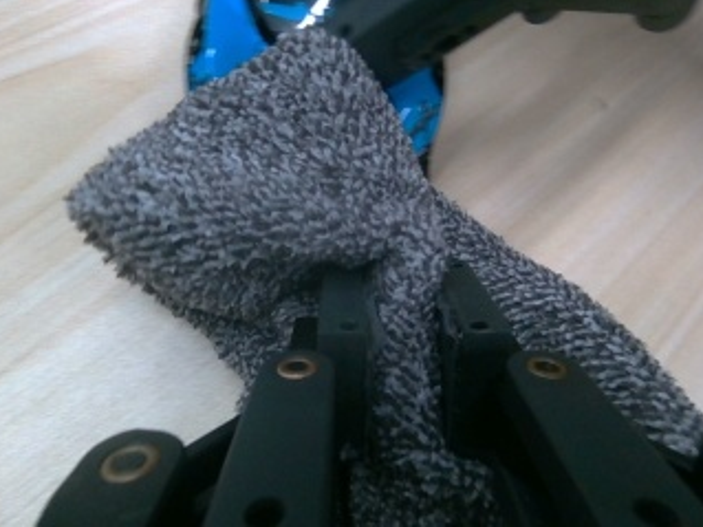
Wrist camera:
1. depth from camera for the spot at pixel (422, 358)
7.8 cm.
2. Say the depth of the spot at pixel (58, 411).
11.0 cm.
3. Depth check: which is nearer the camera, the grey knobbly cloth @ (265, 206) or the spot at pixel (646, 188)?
The grey knobbly cloth @ (265, 206).
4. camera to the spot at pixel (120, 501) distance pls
4.9 cm.
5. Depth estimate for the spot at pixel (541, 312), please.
8.6 cm.
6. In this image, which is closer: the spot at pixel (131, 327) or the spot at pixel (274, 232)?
The spot at pixel (274, 232).
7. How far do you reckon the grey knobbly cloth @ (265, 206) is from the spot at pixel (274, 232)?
0.4 cm.
